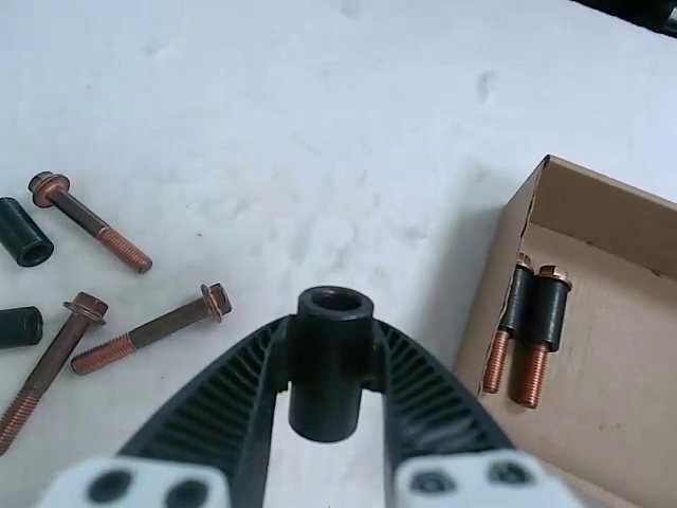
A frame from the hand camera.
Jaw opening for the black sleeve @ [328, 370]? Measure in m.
0.021 m or so.
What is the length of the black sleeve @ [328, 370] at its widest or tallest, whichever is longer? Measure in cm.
Around 4.2 cm long.
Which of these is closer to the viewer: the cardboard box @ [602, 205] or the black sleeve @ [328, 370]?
Pretty sure it's the black sleeve.
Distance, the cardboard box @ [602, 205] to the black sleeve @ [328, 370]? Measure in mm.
Roughly 217 mm.
